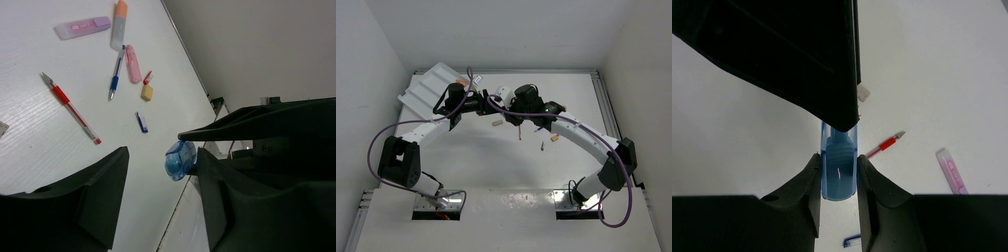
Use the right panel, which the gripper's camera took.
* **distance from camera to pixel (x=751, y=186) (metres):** 0.33
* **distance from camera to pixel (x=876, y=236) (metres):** 0.06
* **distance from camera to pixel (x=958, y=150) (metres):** 0.39
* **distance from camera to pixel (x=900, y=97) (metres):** 0.37
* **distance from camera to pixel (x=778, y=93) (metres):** 0.09
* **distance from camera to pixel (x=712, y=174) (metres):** 0.32
